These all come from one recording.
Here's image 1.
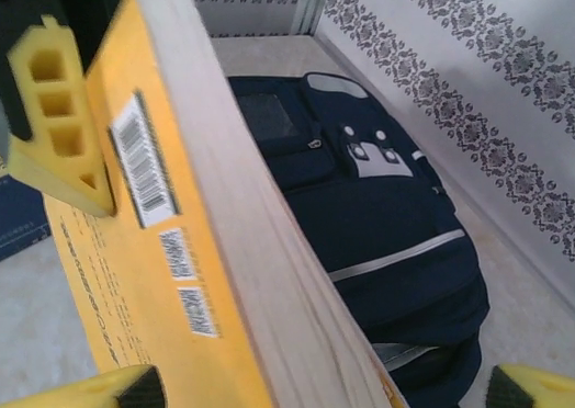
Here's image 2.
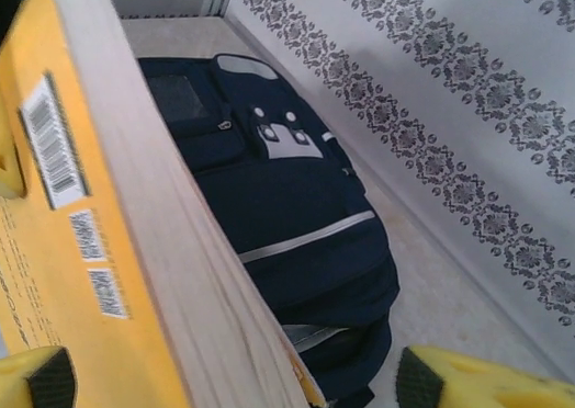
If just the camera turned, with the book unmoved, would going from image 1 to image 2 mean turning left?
No.
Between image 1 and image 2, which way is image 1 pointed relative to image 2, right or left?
Left.
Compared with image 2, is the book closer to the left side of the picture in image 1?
No.
